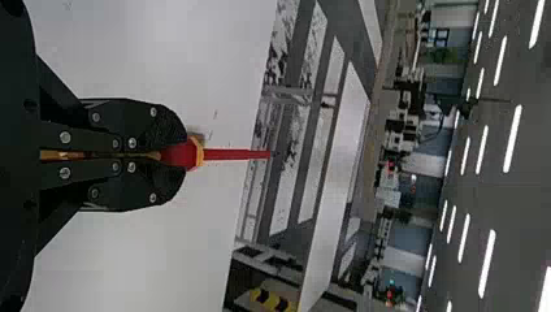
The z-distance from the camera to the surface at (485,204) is 6.01 m.
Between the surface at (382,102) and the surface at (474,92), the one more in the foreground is the surface at (382,102).
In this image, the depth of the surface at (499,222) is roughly 5.02 m.
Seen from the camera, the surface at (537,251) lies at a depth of 3.59 m.
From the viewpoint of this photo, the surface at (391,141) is 8.77 m away.
